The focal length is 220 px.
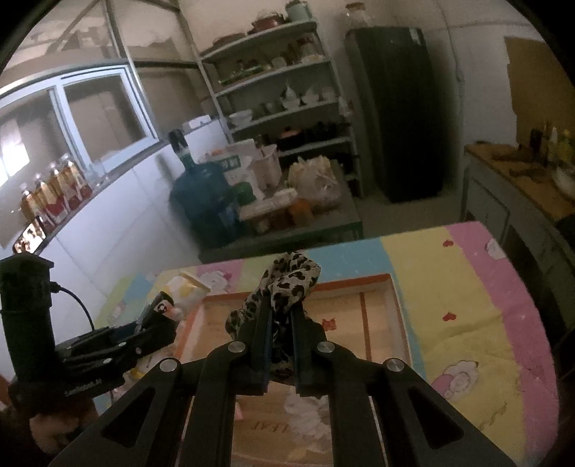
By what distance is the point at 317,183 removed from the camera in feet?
3.166

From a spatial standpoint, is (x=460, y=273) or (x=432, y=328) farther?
(x=460, y=273)

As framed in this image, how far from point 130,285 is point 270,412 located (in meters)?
0.530

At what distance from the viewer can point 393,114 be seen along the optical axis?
4.126 feet

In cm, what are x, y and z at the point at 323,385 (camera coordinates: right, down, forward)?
(1.4, 4.9, 6.5)

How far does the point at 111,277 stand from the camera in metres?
0.564

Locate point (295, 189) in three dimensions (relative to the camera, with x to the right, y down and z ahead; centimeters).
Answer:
(6.4, -28.1, 106.9)

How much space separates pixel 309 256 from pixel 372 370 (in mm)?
315

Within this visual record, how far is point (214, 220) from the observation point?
99.1 centimetres

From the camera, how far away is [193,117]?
149.8 centimetres

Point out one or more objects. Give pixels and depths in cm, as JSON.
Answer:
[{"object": "cardboard tray", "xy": [399, 305], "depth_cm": 21.9}]

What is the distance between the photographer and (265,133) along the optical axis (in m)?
1.820

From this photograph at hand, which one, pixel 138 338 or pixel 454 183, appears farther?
pixel 454 183

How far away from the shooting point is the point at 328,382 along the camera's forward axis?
65 mm

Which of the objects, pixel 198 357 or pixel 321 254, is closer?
pixel 198 357

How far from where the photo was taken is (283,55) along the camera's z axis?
139.3cm

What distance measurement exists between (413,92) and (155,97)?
5.940 feet

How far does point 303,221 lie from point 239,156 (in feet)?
1.888
